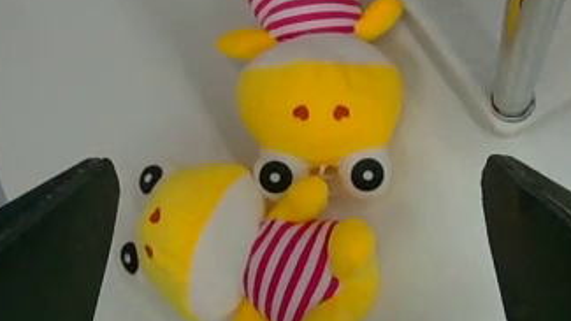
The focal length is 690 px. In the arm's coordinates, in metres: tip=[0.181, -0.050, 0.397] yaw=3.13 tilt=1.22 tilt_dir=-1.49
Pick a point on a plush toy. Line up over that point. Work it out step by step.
Plush toy: at (320, 95)
Where the gripper would land: (431, 283)
Offset right in the image ≈ -0.060 m
Offset up in the image ≈ 0.119 m
Image right, in the arm's axes = (cos(yaw), sin(yaw)) = (cos(3.13), sin(3.13)) = (-1.000, 0.012)
Image up, in the arm's axes = (-sin(yaw), cos(yaw)) = (-0.012, -1.000)
Move = offset right · image right + offset up · image up = -0.060 · (-1.000, 0.012) + 0.119 · (-0.012, -1.000) = (0.059, -0.120) m
Target = tip + move = (0.181, -0.050) + (0.059, -0.120) = (0.240, -0.170) m
Distance to move = √(0.059² + (-0.120)²) = 0.134 m
Lined up to begin with (within 0.02 m)? 0.134 ≥ 0.02, so no
